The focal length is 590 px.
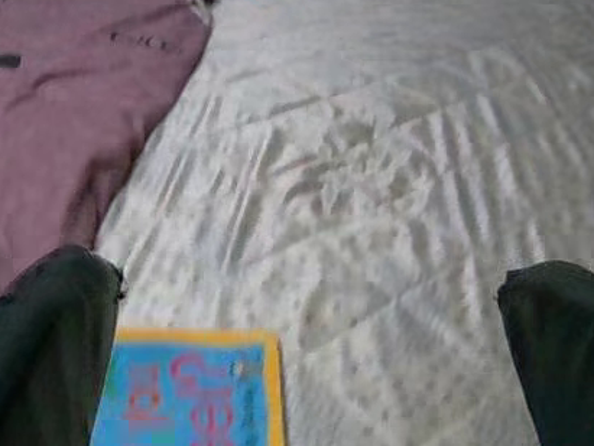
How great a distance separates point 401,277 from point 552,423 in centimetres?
39.5

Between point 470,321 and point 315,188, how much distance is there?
0.20 m

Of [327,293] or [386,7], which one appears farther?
[386,7]

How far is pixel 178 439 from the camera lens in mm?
344

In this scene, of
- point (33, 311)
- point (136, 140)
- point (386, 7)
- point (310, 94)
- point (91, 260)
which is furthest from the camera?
point (386, 7)

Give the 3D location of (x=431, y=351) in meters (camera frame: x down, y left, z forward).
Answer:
(0.092, -0.096, 0.423)

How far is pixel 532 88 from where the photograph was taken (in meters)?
0.78

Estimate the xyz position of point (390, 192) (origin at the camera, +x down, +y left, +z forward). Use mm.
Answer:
(-28, -89, 573)

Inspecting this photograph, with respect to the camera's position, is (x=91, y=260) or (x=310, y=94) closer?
(x=91, y=260)

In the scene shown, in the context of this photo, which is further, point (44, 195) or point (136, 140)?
point (136, 140)

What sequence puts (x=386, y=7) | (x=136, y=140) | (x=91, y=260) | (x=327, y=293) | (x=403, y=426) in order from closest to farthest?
(x=91, y=260), (x=403, y=426), (x=327, y=293), (x=136, y=140), (x=386, y=7)

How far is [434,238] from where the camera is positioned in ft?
1.72

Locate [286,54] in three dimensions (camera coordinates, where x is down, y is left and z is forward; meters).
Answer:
(-0.225, 0.015, 0.803)

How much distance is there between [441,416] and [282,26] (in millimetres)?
656

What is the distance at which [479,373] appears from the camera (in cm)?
41.2

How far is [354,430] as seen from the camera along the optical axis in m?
0.37

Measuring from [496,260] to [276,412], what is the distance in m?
0.24

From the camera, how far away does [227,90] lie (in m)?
0.71

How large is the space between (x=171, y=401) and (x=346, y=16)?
72.3cm

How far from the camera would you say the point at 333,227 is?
0.53m

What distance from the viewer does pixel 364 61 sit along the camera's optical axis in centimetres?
80.4

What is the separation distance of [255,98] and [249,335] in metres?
0.36

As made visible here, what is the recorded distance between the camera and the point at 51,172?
0.50m
